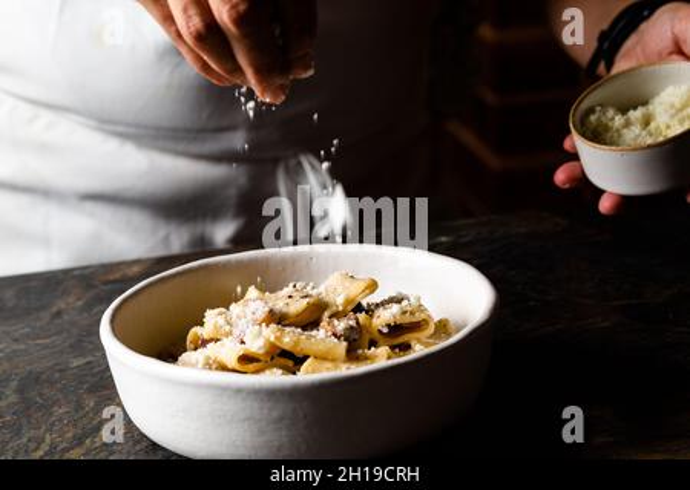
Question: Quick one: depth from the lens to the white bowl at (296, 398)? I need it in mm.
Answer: 734 mm

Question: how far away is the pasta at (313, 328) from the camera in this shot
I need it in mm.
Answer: 830 mm

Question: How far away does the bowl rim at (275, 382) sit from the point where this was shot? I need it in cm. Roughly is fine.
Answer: 73 cm

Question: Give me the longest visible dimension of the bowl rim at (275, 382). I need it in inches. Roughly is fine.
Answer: 8 in

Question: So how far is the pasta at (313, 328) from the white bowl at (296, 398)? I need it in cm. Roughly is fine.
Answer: 10 cm

